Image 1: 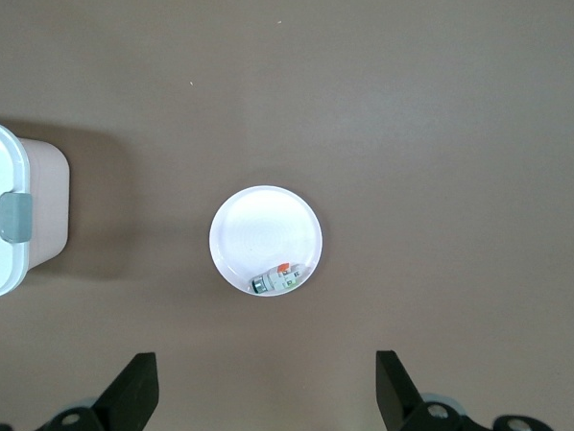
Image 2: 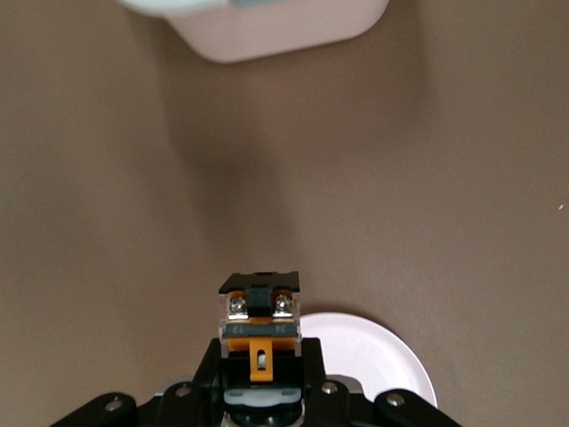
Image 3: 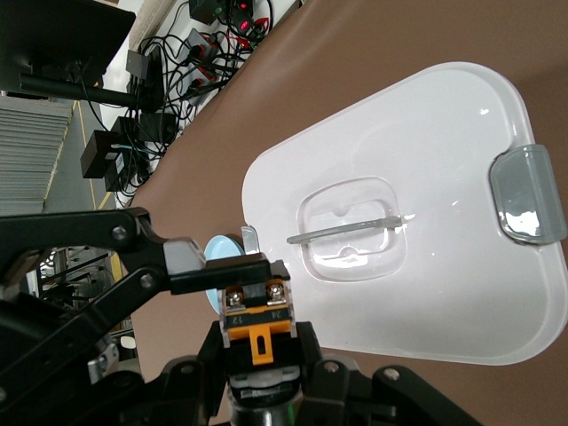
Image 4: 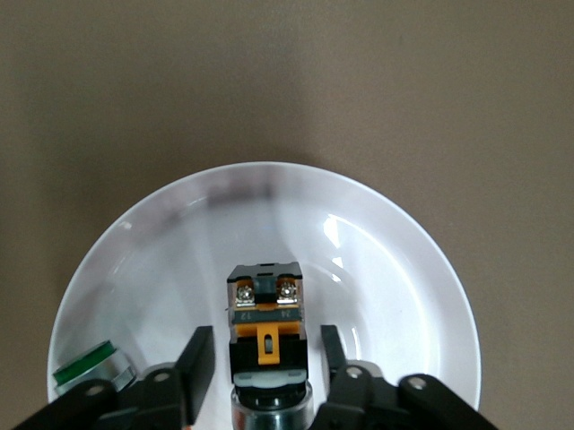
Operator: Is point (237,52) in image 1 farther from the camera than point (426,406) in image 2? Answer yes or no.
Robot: yes
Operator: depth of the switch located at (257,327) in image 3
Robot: 125 mm
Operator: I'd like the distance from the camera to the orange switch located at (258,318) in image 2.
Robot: 134 mm
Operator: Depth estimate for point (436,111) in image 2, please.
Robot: 353 mm
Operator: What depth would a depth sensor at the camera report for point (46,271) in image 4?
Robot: 160 mm
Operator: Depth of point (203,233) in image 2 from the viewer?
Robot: 366 mm
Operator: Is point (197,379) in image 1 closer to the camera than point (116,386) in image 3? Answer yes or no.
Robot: no
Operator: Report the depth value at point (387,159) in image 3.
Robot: 302 mm
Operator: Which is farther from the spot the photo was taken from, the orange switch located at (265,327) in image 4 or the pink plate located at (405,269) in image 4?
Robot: the pink plate
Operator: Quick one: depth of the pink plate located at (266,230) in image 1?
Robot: 617 mm
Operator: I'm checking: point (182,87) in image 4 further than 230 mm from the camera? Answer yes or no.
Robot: no
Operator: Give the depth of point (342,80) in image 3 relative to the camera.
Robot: 519 mm
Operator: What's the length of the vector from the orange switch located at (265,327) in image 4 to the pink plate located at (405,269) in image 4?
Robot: 69 mm
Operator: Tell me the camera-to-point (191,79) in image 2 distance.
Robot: 375 mm
